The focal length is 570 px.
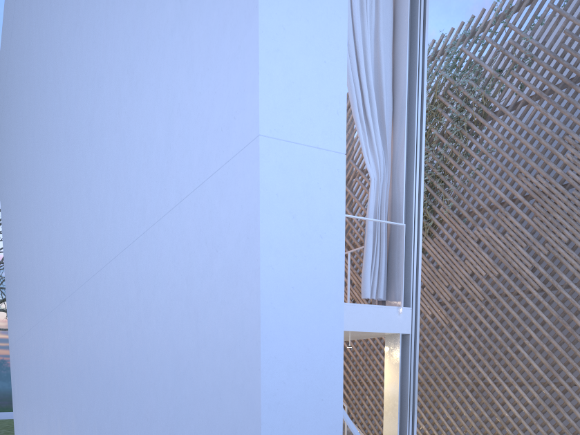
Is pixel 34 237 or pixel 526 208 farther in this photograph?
pixel 526 208

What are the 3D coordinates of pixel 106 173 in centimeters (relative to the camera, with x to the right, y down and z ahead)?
(-68, -15, 233)

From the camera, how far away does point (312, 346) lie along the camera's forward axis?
1.13 meters

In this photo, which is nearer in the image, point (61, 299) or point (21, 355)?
point (61, 299)

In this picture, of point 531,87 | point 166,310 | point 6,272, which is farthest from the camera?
point 6,272

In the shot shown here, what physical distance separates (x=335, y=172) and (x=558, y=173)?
4.31 m

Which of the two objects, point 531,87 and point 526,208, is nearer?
point 531,87

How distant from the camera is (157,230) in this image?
1717 mm

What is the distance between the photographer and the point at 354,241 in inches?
270

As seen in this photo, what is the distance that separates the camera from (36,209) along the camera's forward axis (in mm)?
4378

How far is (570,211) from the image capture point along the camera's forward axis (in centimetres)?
487

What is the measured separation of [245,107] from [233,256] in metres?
0.27

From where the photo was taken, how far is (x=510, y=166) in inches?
279

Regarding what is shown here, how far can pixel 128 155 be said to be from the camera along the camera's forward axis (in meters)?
2.03

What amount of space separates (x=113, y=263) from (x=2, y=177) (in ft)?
19.7

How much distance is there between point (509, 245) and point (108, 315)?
3956mm

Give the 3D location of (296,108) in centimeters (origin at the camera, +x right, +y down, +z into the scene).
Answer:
(1, -19, 123)

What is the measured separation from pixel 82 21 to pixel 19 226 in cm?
337

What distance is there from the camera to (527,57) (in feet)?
18.5

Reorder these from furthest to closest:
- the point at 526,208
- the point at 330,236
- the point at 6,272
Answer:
the point at 6,272
the point at 526,208
the point at 330,236

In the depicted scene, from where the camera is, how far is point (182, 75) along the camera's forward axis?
159cm

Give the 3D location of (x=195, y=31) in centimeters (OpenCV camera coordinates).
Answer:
(-21, -38, 153)

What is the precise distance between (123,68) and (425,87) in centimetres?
241
